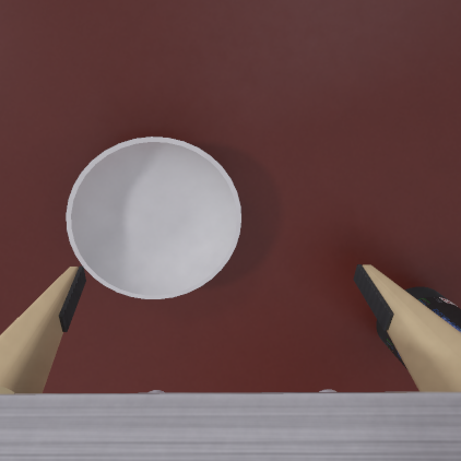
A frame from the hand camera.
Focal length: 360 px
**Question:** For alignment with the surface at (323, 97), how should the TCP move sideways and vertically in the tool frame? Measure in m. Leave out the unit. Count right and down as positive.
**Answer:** (0.081, -0.026)

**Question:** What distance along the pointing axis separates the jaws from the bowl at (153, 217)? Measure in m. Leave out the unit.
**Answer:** 0.122

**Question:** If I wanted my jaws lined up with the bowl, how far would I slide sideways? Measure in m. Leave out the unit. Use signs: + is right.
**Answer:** -0.036

